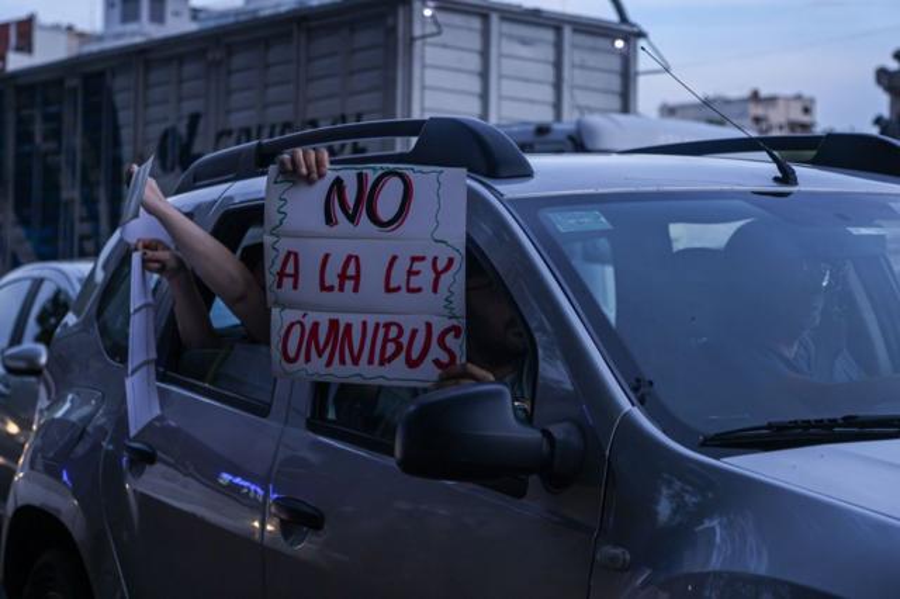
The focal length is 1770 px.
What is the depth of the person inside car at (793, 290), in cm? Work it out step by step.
Endpoints: (742, 225), (861, 376)
Physical size ~ 38.6 cm
Size in the image = sqrt((861 - 742)**2 + (376 - 225)**2) = 192 px
Distance from the camera = focal length * physical size / size in the image = 1770 * 38.6 / 192 = 355.8 cm
